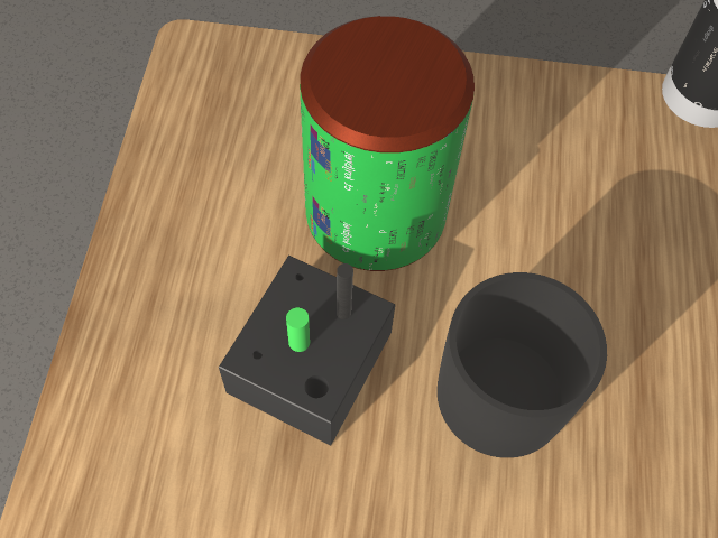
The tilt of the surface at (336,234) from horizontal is 90°.
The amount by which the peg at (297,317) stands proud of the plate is 25 millimeters.
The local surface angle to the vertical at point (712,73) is 0°.
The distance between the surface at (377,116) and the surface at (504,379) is 144 millimeters.
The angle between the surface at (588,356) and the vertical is 1°.
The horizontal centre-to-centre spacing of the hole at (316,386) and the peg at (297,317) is 23 millimeters.
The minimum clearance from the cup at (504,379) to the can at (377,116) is 47 millimeters.
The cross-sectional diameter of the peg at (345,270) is 7 millimeters.
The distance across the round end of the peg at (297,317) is 10 millimeters.
